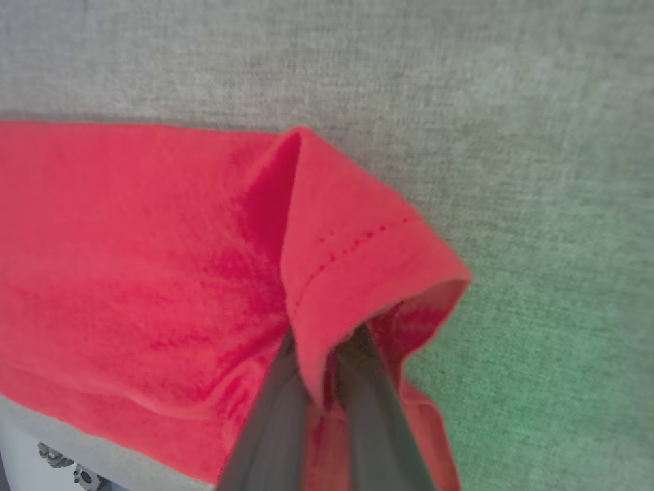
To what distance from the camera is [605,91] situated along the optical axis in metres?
0.06

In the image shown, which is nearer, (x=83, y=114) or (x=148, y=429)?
(x=83, y=114)

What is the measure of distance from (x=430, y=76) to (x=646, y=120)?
0.04 m

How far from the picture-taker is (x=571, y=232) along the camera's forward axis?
72 millimetres

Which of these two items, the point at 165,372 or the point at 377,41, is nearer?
the point at 377,41

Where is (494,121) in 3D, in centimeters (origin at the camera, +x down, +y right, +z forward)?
(-2.6, 3.6, 7.1)

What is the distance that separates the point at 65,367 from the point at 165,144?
107mm

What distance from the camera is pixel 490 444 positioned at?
91 mm

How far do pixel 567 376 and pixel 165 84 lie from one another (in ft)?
0.42

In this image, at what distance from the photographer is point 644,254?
0.07m

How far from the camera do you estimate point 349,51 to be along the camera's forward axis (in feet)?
0.25

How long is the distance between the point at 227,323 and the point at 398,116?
7.6 cm

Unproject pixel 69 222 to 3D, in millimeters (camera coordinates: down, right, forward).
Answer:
(-8, -85, 108)

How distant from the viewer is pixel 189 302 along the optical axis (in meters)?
0.10

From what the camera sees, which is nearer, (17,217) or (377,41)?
(377,41)

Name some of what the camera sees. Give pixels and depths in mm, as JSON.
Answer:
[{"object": "red garment", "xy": [93, 239], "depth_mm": 107}]

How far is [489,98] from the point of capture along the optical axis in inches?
2.75

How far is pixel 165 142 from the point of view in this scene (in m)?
0.09
